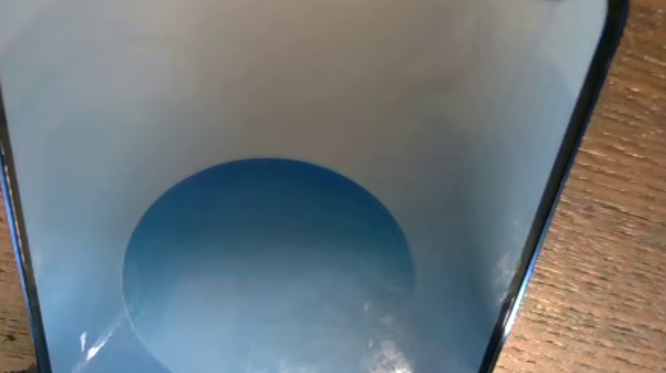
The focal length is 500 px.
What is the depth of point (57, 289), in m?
0.071
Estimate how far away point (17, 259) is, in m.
0.083
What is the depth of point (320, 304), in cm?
7.3
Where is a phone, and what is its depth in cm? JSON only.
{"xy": [288, 118], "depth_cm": 6.1}
